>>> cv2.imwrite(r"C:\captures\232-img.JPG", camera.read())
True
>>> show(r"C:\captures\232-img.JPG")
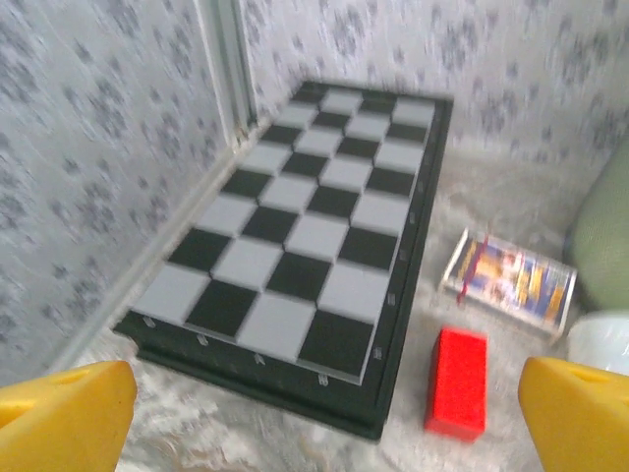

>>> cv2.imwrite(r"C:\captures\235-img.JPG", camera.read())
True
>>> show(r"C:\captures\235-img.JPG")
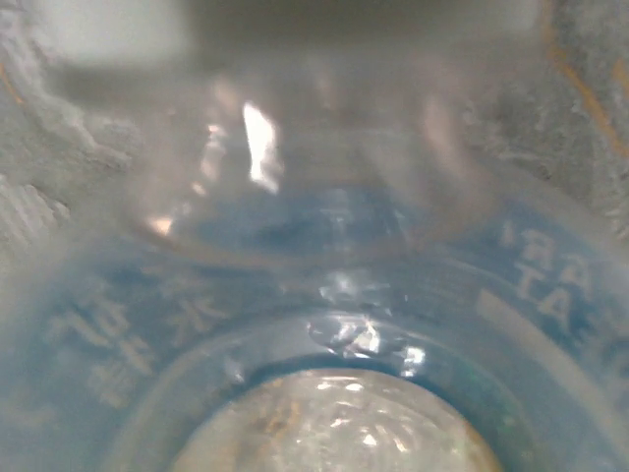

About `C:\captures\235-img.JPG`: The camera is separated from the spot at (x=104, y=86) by 6.1 cm.
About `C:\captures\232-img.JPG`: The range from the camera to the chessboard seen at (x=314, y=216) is 31.1 cm.
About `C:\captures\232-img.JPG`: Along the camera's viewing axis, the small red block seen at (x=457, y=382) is 23.1 cm out.
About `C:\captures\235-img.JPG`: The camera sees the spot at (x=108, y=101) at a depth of 6.2 cm.
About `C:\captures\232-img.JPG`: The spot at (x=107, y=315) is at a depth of 34.9 cm.
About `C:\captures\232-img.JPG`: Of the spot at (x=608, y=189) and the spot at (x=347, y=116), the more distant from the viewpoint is the spot at (x=347, y=116).
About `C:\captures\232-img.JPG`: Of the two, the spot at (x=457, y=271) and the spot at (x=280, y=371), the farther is the spot at (x=457, y=271).
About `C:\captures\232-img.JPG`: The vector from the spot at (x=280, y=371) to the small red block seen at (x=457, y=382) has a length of 10.6 cm.
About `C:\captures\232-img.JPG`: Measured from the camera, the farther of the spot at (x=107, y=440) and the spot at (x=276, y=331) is the spot at (x=276, y=331).
